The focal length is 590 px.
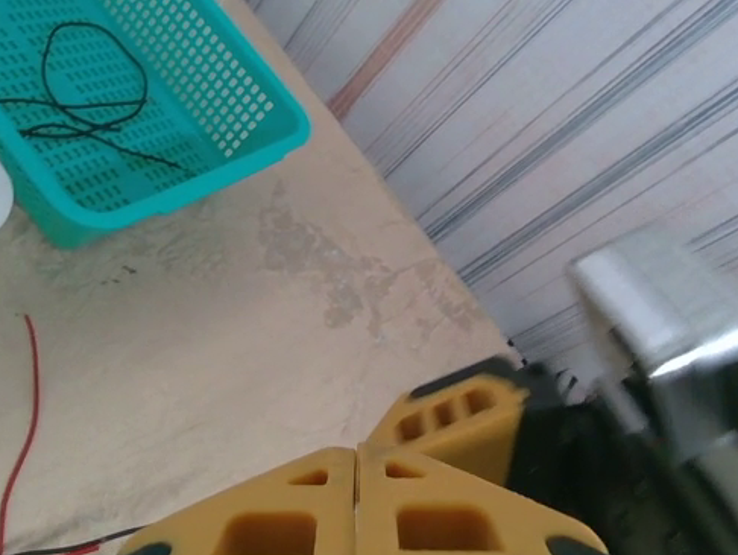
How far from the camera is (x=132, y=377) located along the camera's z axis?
1.467 ft

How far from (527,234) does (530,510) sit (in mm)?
713

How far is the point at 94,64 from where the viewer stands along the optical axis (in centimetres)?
55.8

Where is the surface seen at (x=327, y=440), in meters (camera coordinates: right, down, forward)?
(-0.037, 0.143, 0.526)

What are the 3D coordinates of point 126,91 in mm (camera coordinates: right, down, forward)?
(-240, -183, 569)

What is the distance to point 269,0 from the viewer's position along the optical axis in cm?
82.4

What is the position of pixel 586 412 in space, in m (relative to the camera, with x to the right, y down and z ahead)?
(0.073, 0.045, 0.204)

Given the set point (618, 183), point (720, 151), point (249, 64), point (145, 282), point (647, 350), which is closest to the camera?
point (647, 350)

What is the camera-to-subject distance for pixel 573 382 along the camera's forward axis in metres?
0.792

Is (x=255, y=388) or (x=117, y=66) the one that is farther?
(x=117, y=66)

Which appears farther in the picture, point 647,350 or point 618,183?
point 618,183

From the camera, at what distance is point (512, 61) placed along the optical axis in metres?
0.680

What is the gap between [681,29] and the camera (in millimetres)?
583

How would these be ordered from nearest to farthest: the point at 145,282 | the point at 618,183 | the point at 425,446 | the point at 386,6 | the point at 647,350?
the point at 647,350
the point at 425,446
the point at 145,282
the point at 618,183
the point at 386,6

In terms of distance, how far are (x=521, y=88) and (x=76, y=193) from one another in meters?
0.493

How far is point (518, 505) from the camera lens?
72 mm

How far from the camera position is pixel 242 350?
0.517m

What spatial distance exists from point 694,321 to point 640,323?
0.010 meters

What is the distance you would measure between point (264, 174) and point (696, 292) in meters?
0.551

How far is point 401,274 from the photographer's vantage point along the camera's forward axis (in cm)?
69.3

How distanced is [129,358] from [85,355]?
3.2 cm

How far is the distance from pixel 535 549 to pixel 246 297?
50.1 centimetres

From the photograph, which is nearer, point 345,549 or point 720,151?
point 345,549
